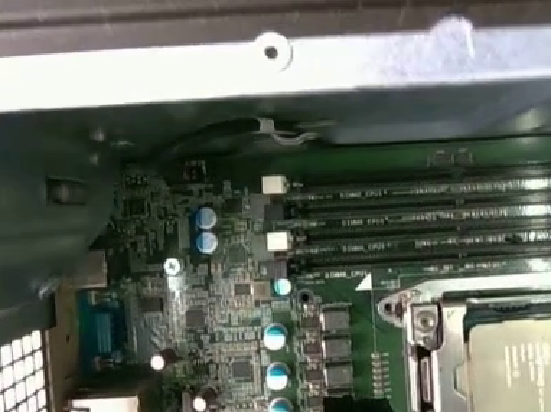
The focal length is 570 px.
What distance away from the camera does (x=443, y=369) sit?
0.209 metres

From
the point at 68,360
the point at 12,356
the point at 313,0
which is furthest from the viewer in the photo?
the point at 68,360

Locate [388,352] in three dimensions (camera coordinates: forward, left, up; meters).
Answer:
(0.217, -0.044, -0.056)

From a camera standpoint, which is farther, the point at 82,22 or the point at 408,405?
the point at 408,405

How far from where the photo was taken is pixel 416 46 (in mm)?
71

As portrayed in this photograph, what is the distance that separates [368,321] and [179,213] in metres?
0.084

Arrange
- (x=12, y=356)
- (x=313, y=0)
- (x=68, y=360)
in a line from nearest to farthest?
(x=313, y=0) < (x=12, y=356) < (x=68, y=360)

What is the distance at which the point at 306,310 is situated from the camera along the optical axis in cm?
21.9

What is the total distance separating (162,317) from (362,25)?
174 mm

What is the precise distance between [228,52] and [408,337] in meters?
0.167

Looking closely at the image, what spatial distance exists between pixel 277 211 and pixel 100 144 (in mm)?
66

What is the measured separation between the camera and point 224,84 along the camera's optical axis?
7.2 centimetres

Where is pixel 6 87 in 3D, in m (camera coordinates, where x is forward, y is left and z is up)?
(0.074, 0.034, 0.015)

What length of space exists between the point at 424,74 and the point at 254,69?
21 millimetres

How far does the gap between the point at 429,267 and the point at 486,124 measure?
59 mm

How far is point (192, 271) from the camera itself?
222mm

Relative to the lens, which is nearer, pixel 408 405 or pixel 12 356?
pixel 12 356

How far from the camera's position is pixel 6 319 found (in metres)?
0.167

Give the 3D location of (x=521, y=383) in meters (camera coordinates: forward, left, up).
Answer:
(0.206, -0.092, -0.067)

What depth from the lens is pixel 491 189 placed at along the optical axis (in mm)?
214

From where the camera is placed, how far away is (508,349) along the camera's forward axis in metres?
0.207

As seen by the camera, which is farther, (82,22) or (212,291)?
(212,291)

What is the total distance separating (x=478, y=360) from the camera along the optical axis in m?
0.208
